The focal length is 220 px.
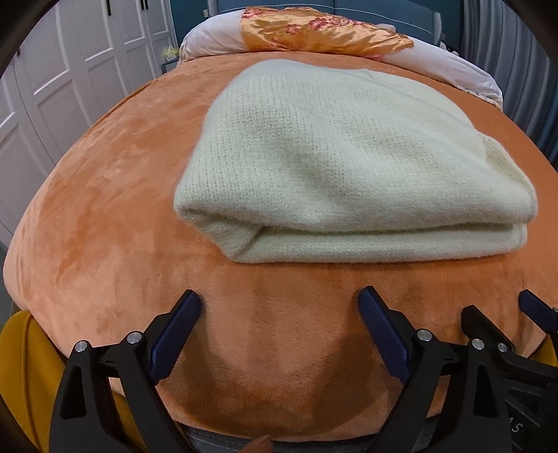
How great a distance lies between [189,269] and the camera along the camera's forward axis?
118mm

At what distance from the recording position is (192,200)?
0.09 meters

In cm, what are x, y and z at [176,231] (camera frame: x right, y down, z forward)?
(-6.9, -0.2, 13.3)

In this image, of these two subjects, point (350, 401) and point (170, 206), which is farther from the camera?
point (170, 206)

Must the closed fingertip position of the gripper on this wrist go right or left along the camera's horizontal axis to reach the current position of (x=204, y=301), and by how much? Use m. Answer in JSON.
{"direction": "left", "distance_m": 0.040}

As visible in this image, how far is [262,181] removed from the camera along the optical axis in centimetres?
8.7

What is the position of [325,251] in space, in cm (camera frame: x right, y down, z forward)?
(2.3, 0.9, 10.9)

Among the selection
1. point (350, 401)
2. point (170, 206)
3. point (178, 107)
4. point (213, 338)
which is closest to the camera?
point (350, 401)

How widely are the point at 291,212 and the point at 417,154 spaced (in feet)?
0.23

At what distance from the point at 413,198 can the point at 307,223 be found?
2.05 inches

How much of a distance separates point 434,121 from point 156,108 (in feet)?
1.36

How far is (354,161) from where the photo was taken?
0.09 meters

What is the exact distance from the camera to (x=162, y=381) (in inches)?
3.15

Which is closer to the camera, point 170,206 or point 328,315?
point 328,315

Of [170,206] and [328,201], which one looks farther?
[170,206]

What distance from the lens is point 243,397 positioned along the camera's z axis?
7.9 cm

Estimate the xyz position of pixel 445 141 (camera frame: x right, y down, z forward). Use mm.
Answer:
(95, -53, 88)

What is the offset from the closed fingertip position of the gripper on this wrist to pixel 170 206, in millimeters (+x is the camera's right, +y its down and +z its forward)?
(-83, -56, 17)

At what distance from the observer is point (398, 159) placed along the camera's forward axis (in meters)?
0.09

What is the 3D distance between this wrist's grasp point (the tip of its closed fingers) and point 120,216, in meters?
0.14

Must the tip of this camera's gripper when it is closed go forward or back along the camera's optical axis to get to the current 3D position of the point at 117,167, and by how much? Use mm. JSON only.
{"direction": "forward", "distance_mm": 60}

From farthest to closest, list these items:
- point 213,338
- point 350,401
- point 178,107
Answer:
point 178,107
point 213,338
point 350,401

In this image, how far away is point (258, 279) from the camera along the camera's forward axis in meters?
0.11

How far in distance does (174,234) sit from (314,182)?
3.82 inches

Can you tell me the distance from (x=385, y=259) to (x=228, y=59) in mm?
874

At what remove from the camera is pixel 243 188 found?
0.282ft

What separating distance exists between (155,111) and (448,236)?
43.7 cm
